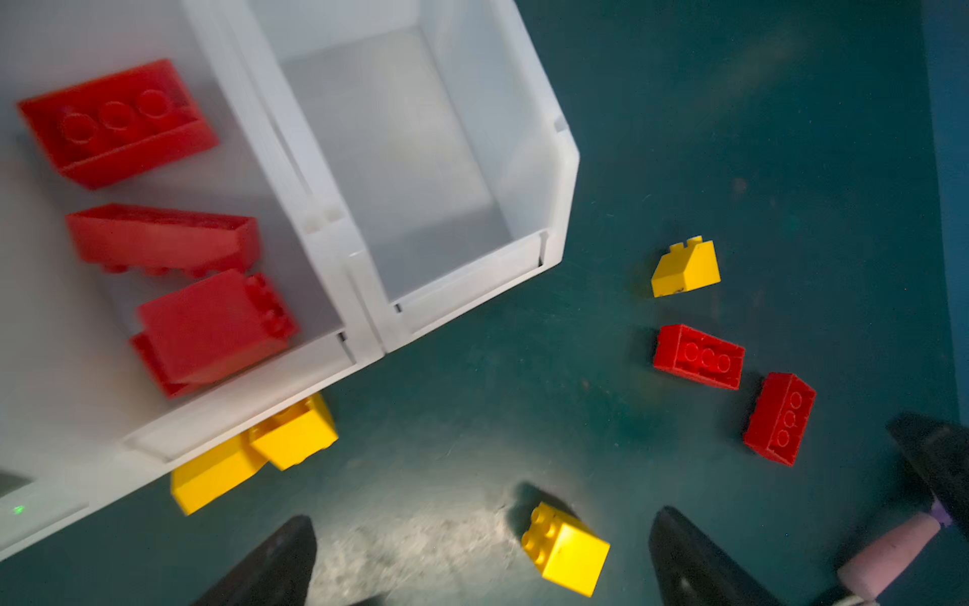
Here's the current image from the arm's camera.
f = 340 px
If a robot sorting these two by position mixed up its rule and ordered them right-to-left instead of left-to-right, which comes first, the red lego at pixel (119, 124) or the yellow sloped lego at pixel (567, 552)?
the yellow sloped lego
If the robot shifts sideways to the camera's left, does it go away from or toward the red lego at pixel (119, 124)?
toward
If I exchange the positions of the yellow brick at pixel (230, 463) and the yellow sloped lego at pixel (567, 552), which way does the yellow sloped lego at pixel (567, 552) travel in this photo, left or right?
left
